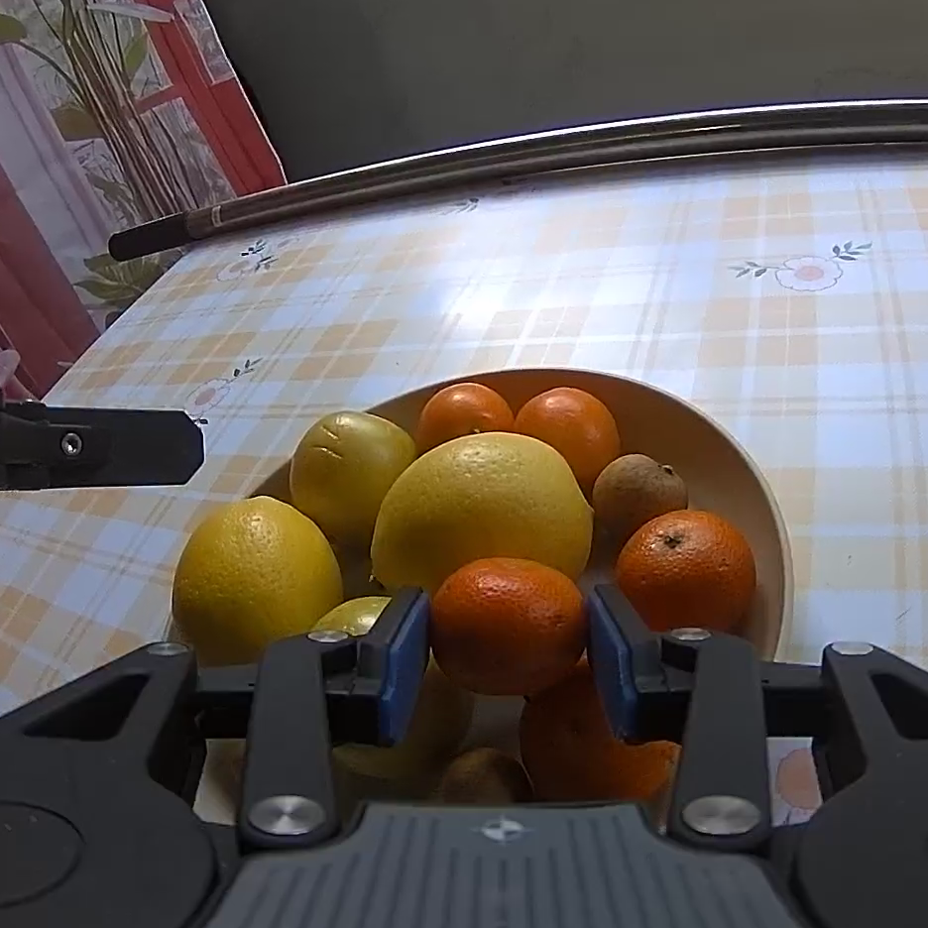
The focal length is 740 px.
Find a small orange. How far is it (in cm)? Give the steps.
Position in the image: (466, 407)
Endpoints: (417, 423), (505, 401)
Span in the image = √((505 − 417)² + (423 − 401)²) = 91 px
Actual span ≈ 3.2 cm
Distance = focal length × actual span ÷ span in the image = 740 × 3.2 ÷ 91 = 26.0 cm
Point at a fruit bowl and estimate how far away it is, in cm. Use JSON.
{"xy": [658, 425], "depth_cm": 24.0}
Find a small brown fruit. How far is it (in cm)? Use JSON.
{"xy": [637, 488], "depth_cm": 21.6}
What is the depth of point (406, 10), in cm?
138.7
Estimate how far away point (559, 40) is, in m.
1.346
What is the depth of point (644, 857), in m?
0.051
